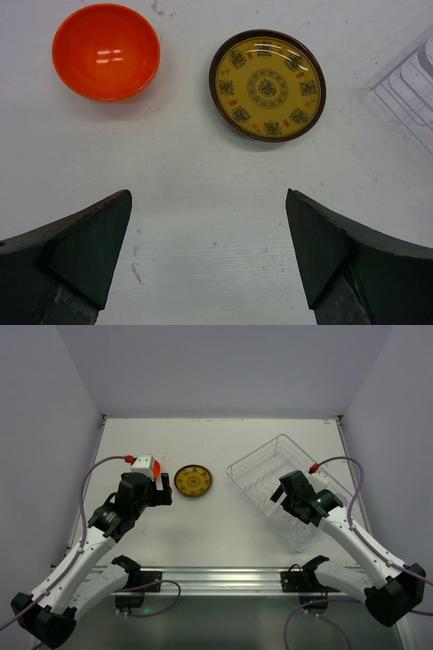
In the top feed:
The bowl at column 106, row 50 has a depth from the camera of 30.9 cm.
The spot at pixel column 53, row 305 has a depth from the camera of 7.9 cm.
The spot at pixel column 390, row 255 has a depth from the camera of 6.2 cm.
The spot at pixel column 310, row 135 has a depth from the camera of 35.4 cm.
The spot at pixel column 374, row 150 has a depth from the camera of 36.2 cm.
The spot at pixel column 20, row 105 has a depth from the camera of 31.8 cm.
